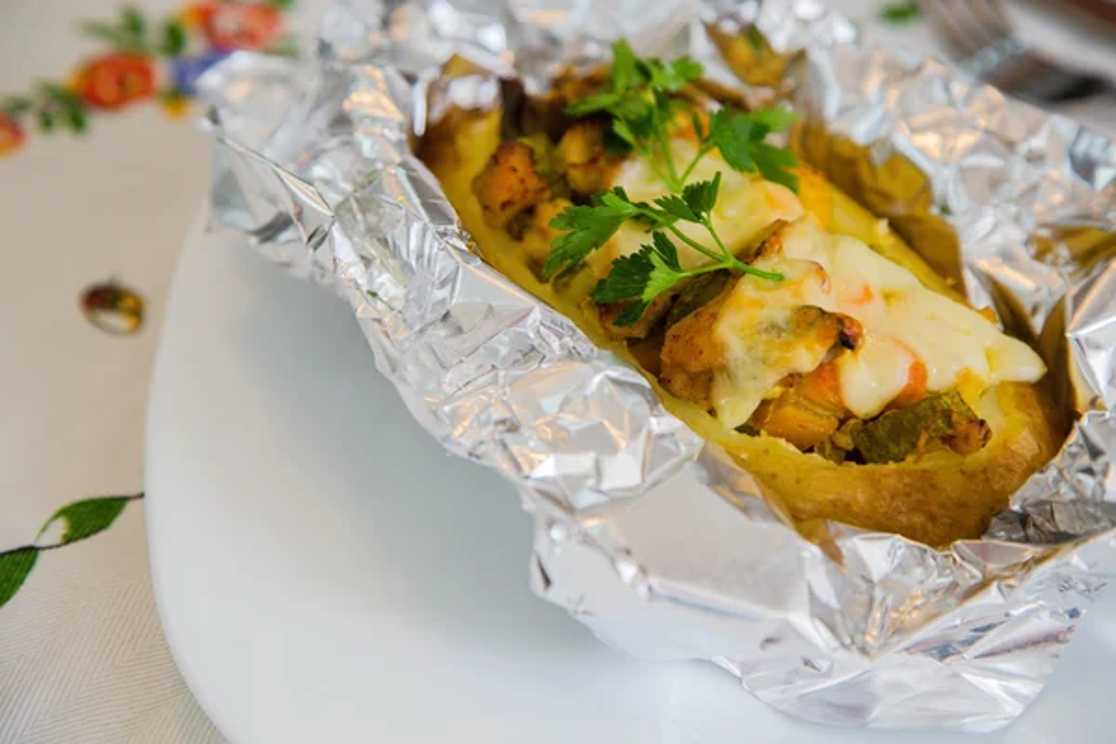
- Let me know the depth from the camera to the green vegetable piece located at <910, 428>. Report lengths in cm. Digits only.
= 22.5
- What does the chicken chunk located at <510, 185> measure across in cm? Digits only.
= 1.6
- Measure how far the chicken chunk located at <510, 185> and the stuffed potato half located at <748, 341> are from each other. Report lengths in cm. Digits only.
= 5.9
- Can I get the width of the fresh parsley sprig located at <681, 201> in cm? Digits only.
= 4.7
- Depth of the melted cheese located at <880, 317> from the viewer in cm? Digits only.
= 23.3
